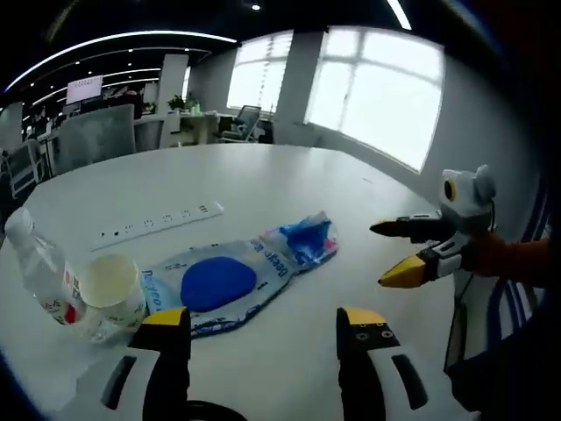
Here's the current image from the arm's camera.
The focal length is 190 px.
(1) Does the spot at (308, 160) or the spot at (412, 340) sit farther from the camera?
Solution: the spot at (308, 160)
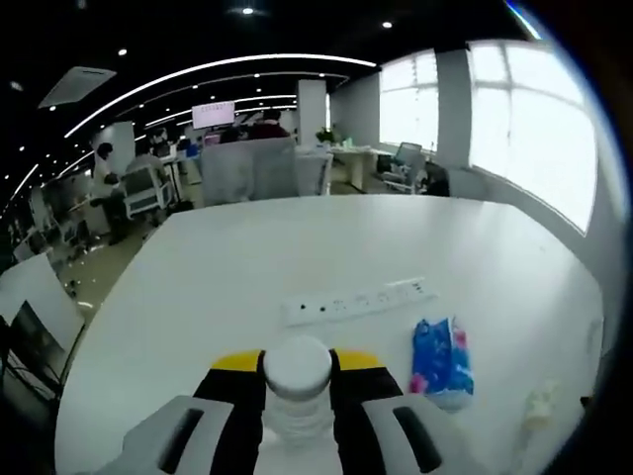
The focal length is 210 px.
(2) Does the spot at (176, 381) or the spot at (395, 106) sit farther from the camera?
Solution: the spot at (395, 106)
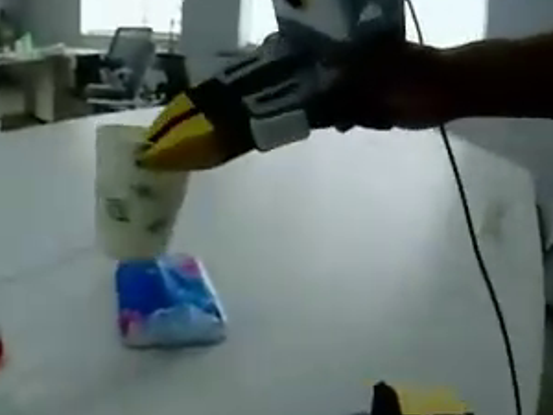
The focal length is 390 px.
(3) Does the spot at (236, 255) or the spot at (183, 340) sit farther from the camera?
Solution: the spot at (236, 255)
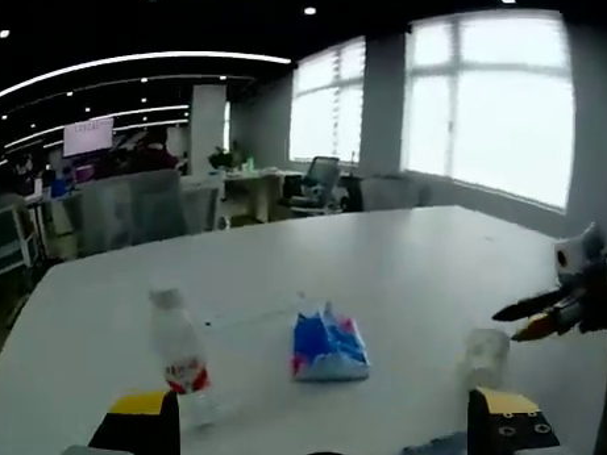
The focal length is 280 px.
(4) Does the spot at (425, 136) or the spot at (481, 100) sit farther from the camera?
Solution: the spot at (425, 136)
